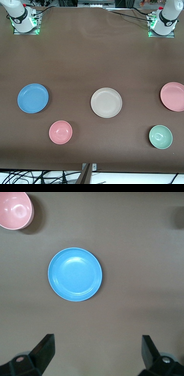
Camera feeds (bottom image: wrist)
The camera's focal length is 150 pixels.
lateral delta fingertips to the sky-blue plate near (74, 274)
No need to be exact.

12 cm to the left

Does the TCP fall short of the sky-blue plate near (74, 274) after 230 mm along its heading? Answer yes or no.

yes

